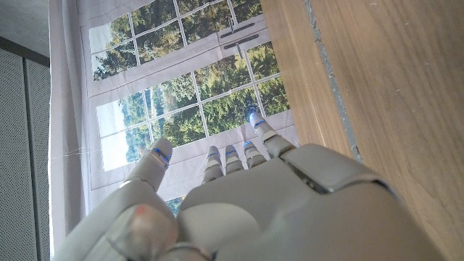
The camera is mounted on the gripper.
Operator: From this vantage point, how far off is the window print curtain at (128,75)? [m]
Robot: About 0.627 meters
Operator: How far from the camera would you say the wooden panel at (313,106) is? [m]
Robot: About 0.347 meters
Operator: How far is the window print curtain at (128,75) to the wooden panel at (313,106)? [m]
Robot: About 0.650 meters
